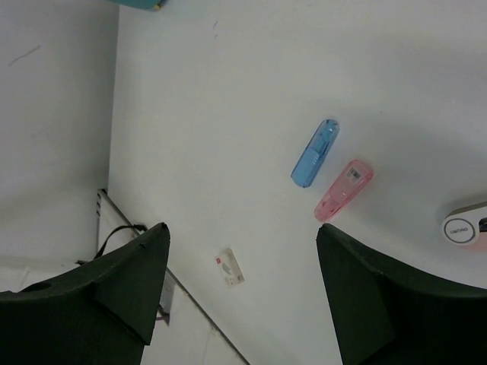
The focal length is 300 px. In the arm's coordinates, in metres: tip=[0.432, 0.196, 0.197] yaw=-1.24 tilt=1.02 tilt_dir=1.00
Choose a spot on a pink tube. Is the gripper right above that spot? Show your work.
Pink tube: at (466, 230)
Spot straight below the gripper: (394, 188)
Gap right in the image ≈ 0.065 m
Gap up in the image ≈ -0.026 m
Image right, in the arm's axes = (cos(yaw), sin(yaw)) = (cos(-1.24), sin(-1.24)) = (0.325, -0.946)
Image up, in the arm's axes = (-sin(yaw), cos(yaw)) = (0.946, 0.325)
Move = gap right · image right + gap up · image up = 0.065 · (0.325, -0.946) + (-0.026) · (0.946, 0.325) = (-0.003, -0.070) m
Goal = tip + move = (0.432, 0.196) + (-0.003, -0.070) = (0.429, 0.126) m
Length of the move = √((-0.003)² + (-0.070)²) = 0.070 m
Lined up (within 0.02 m)? 0.070 ≥ 0.02, so no
